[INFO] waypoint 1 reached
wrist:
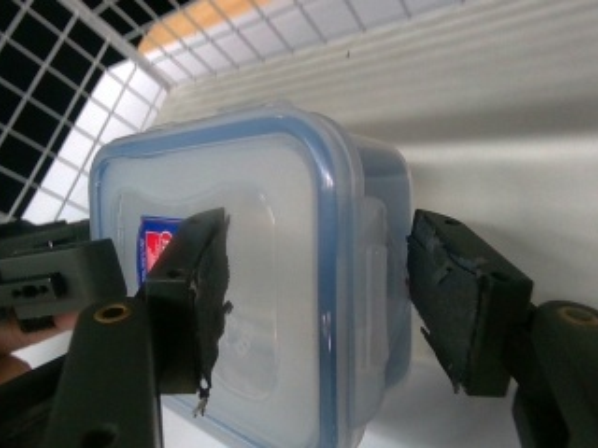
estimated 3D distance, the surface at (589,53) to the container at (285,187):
0.129 m
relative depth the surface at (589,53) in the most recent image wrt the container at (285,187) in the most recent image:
0.061 m
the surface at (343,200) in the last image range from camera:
0.073 m
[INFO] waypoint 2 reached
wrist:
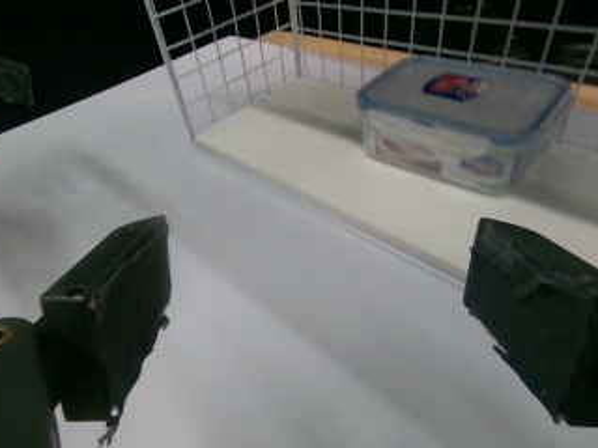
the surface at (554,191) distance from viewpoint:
0.275 m
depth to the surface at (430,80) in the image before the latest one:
0.177 m
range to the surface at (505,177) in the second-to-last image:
0.140 m
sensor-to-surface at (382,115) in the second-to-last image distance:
0.184 m
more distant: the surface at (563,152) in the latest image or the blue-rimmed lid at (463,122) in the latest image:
the surface at (563,152) in the latest image
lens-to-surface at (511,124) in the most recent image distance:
0.249 m
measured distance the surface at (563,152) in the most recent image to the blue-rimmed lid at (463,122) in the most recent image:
0.104 m
